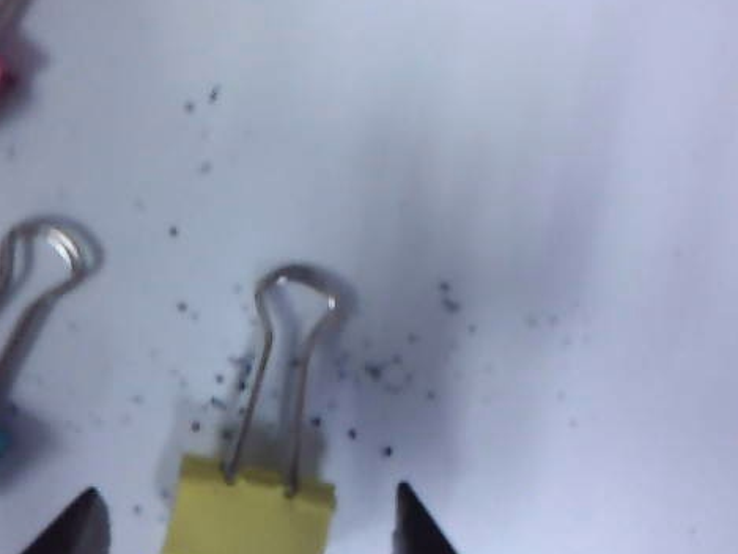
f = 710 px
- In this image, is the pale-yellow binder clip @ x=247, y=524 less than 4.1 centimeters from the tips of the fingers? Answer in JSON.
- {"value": true}
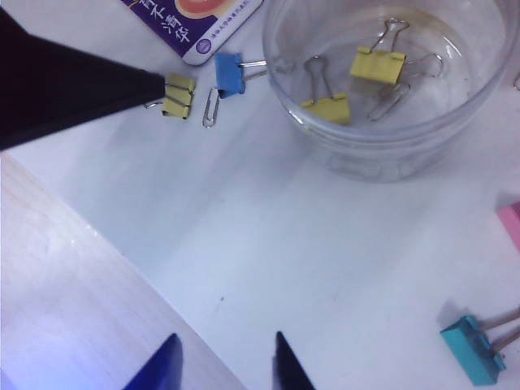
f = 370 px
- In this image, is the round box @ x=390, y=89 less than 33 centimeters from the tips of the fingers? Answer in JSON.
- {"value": true}
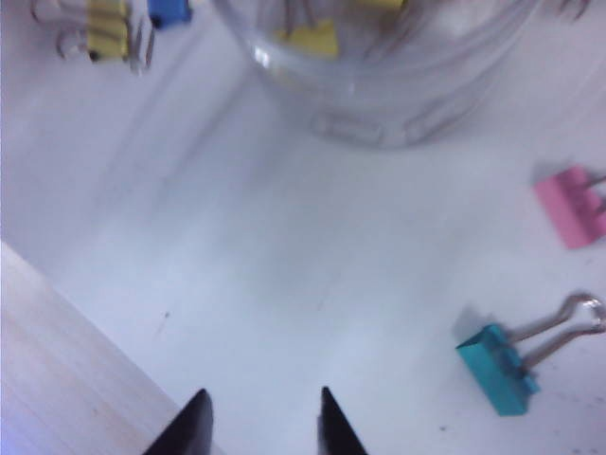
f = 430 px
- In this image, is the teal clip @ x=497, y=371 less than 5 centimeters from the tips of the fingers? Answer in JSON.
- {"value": false}
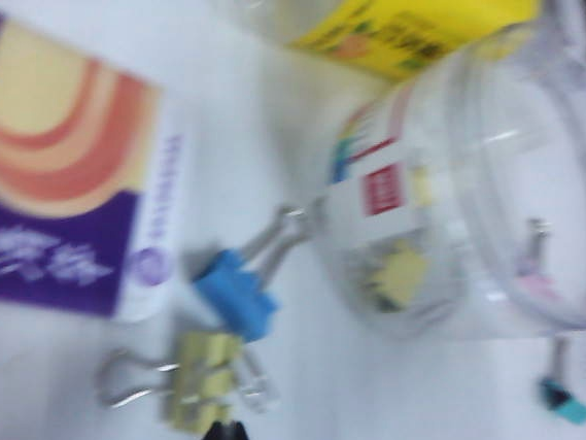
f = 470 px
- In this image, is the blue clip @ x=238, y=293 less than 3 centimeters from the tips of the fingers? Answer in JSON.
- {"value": false}
